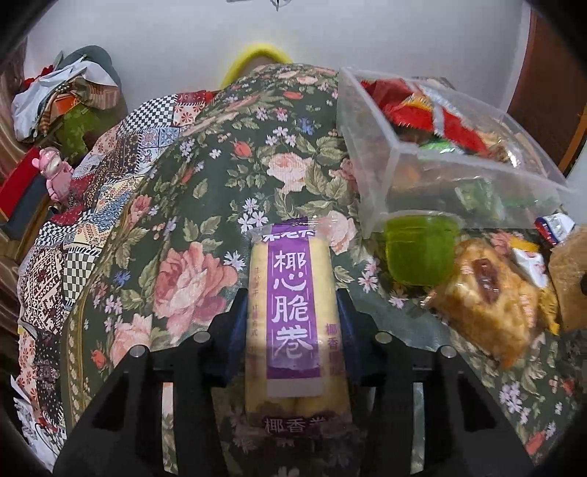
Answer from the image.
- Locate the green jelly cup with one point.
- column 418, row 250
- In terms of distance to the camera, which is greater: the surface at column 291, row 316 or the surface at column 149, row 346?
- Farther: the surface at column 149, row 346
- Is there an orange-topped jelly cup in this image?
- No.
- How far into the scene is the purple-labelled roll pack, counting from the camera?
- About 9.5 cm.
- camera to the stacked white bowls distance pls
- I can't see the stacked white bowls here.
